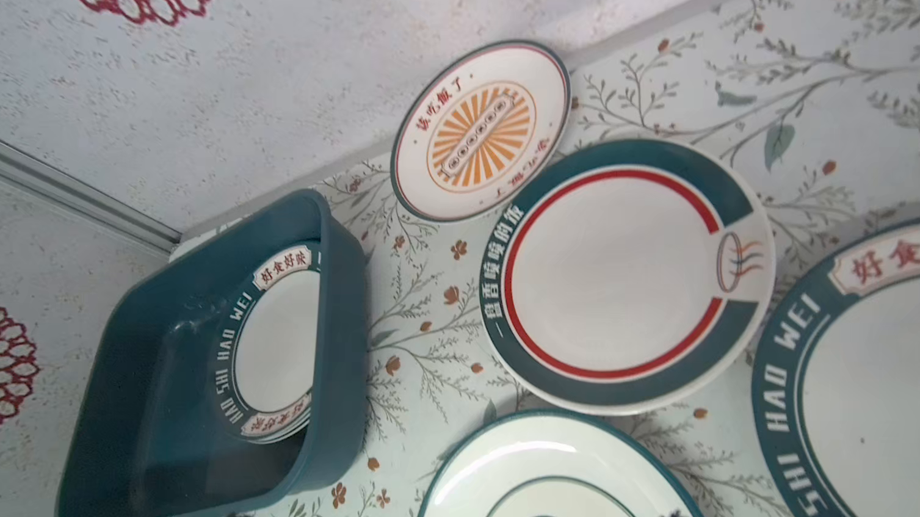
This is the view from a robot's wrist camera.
Q1. What depth does the camera see the teal plastic bin at [137, 396] at (cm)?
A1. 47.6

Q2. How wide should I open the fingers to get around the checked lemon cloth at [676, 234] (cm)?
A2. checked lemon cloth not visible

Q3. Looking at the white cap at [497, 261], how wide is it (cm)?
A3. not visible

Q4. Planning a pinch grasp on the red-ringed plate at [625, 276]: how wide is it (cm)?
A4. 17.7

